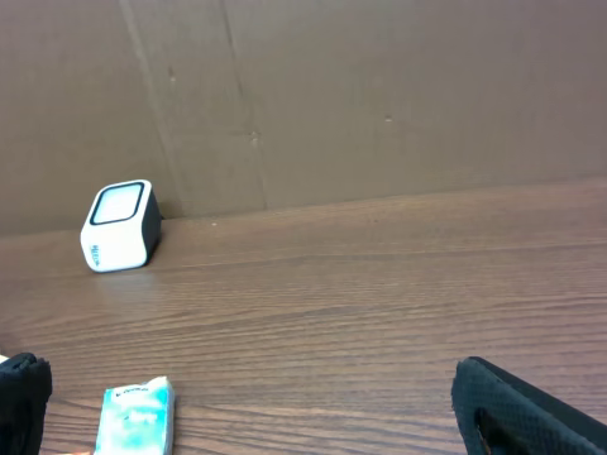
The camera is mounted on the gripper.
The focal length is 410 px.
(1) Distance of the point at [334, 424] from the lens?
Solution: About 11.4 inches.
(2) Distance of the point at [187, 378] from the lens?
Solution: About 13.6 inches.
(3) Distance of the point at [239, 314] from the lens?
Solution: About 16.4 inches.
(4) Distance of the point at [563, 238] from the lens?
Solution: About 17.9 inches.
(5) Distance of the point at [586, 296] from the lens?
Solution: About 14.7 inches.
